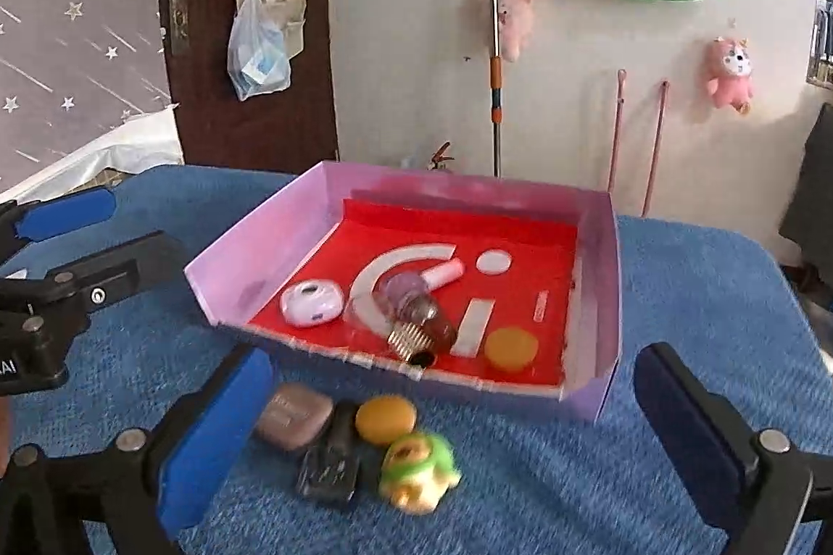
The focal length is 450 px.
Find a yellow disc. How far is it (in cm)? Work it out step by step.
Location: (512, 349)
Edges: (487, 336), (534, 360)
Span in pixels = sqrt((534 - 487)^2 + (360 - 336)^2) = 53 px
Physical span ≈ 3.8 cm
Depth = focal length * physical span / span in pixels = 450 * 3.8 / 53 = 32.3 cm
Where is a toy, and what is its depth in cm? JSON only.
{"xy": [419, 470], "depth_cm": 20.6}
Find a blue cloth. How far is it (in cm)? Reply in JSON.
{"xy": [572, 542], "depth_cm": 18.9}
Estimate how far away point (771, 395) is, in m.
0.257
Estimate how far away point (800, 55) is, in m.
1.075
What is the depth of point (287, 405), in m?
0.258
